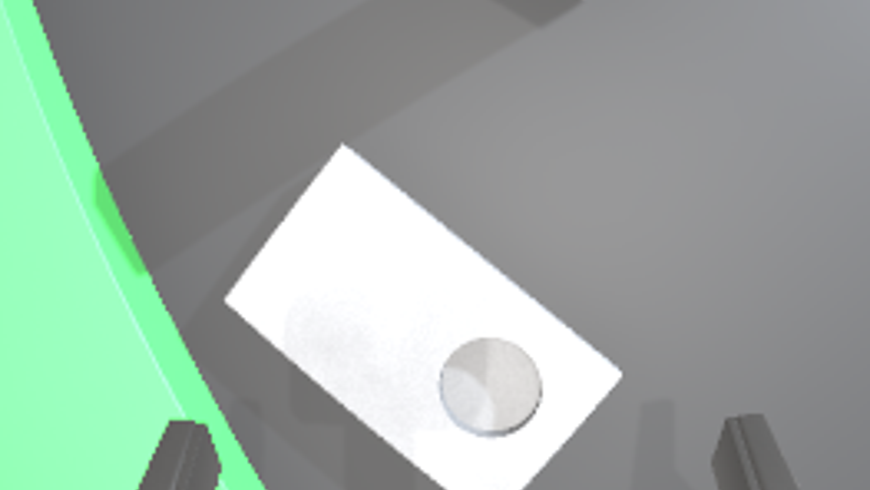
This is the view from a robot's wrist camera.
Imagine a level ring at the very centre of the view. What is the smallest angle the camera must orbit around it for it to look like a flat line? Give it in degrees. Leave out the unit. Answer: 82
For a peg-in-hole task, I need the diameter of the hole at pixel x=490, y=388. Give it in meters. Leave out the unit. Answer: 0.02
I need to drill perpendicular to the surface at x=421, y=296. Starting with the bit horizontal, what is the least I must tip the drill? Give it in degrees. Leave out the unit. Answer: 90
